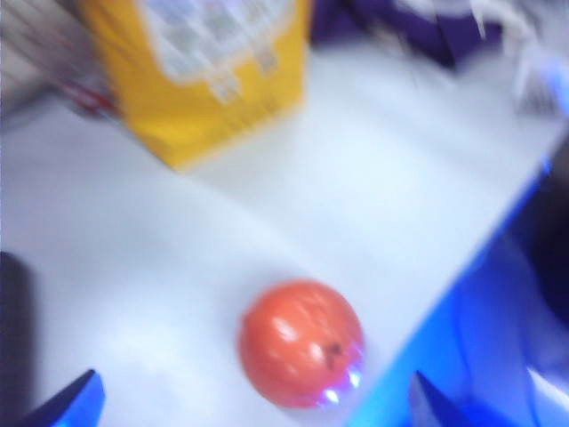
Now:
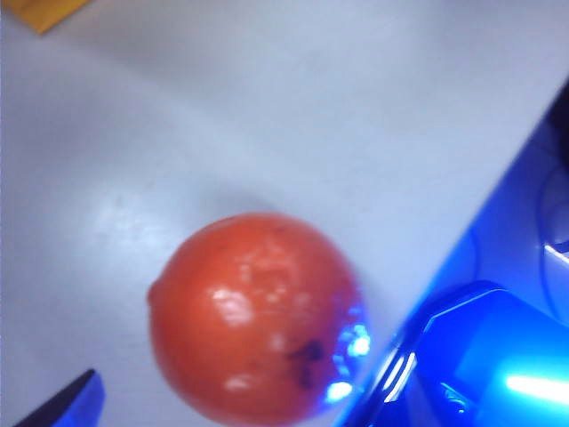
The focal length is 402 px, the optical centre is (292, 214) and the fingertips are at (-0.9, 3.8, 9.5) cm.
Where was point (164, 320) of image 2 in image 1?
[253, 332]
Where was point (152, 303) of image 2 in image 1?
[246, 321]
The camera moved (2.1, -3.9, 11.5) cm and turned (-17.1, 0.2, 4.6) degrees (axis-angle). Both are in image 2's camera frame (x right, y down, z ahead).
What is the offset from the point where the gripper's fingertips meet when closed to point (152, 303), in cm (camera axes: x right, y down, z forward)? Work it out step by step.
In image 1: (246, 321)
Lens distortion: small
Without the rotation = (246, 321) rotated by (17.1, -0.2, -4.6) degrees = (250, 202)
Parallax in y = 202 - 303 = -101 px
Pixels from centre = 202 - 214 = -12 px
Depth = (focal length * move down - pixels from centre * move ahead) / parallax = (402 * (-3.9) - (-12) * 11.5) / (-101) = (-1567.8 - (-138)) / (-101) = -1429.8 / (-101) = 14.2 cm
Right of the camera = (x - centre x) * depth / focal length = (152 - 292) * 14.2 / 402 = -4.9 cm
Down from the camera = (y - centre y) * depth / focal length = (303 - 214) * 14.2 / 402 = 3.1 cm
From the fingertips = (right, down, depth) - fingertips = (-4.9, 3.1, 14.2) - (-0.9, 3.8, 9.5) = (-4.0, -0.7, 4.7) cm
Would closing now pinch that exact spot? no
